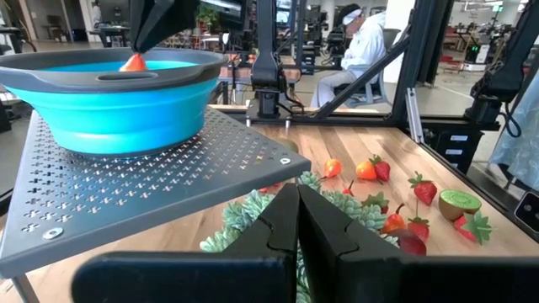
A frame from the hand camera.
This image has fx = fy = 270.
In a 1x2 grid whose cells are indexed by decreasing x, which cell contains the blue bowl at (116, 114), column 0 or column 1? Answer in JSON. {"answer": "column 1"}
With sorted(objs, key=lambda o: -o.x), would the blue bowl at (116, 114) appear before or after a detection at the image's centre column? Answer in JSON. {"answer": "after"}
